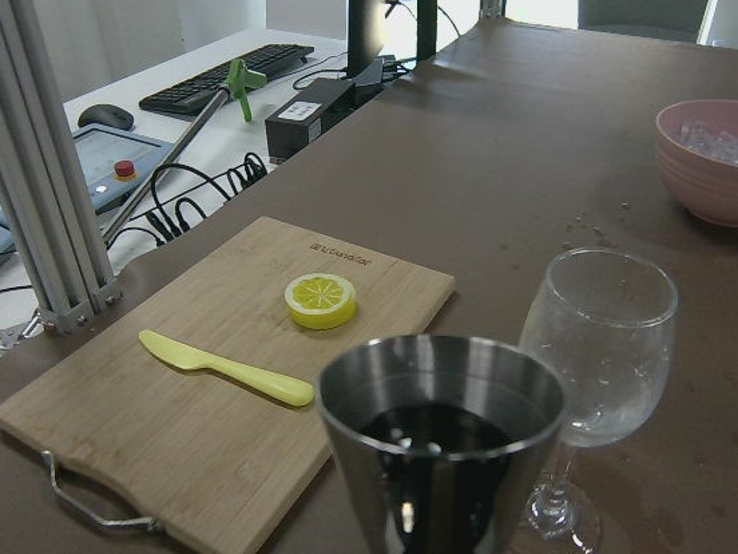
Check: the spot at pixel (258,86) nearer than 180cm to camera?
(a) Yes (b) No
a
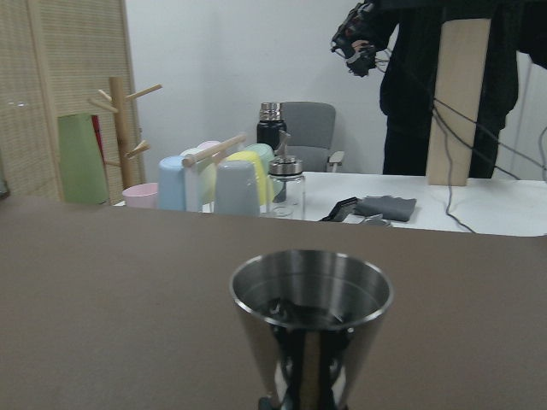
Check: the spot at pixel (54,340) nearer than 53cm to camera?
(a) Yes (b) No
a
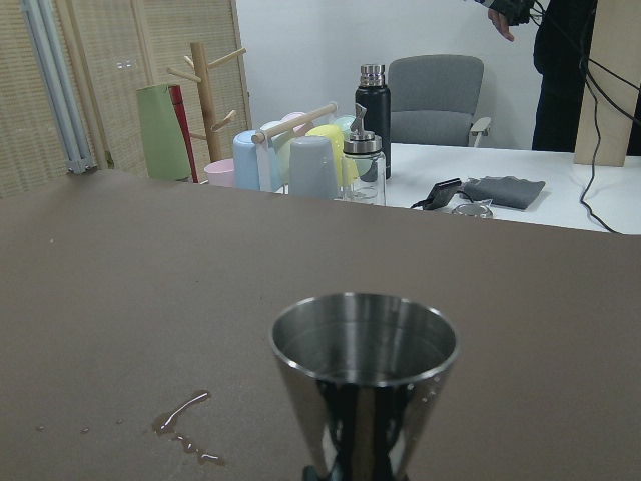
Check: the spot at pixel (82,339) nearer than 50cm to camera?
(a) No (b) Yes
b
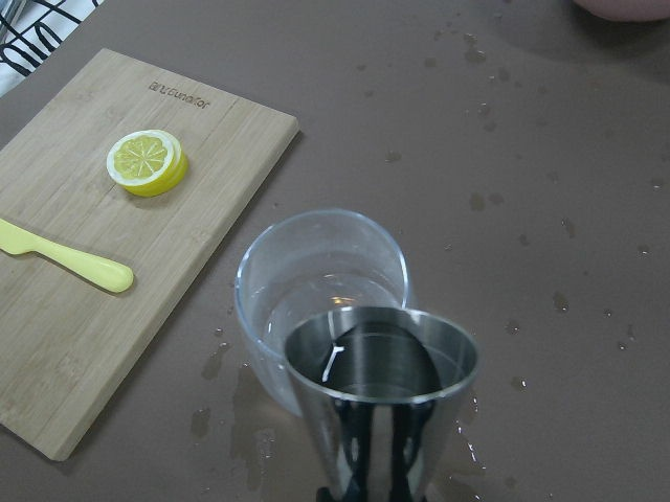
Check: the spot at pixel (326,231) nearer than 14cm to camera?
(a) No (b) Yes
a
